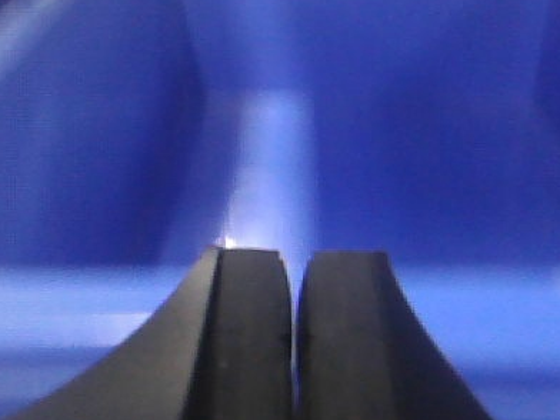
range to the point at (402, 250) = 43.3 centimeters.
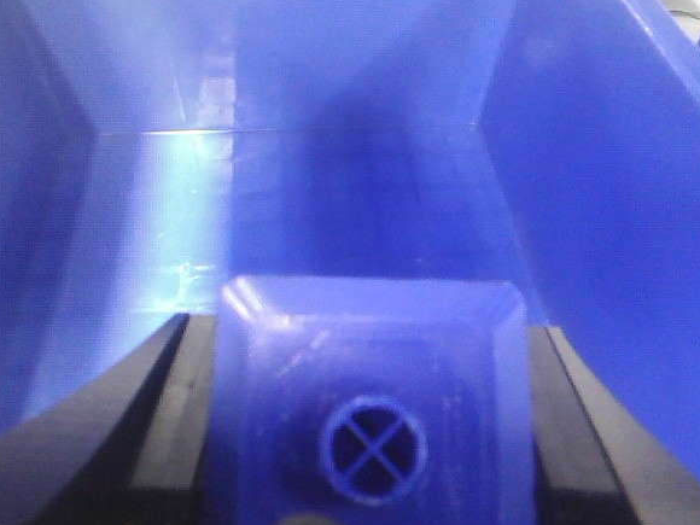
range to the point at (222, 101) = 41.4 centimeters.
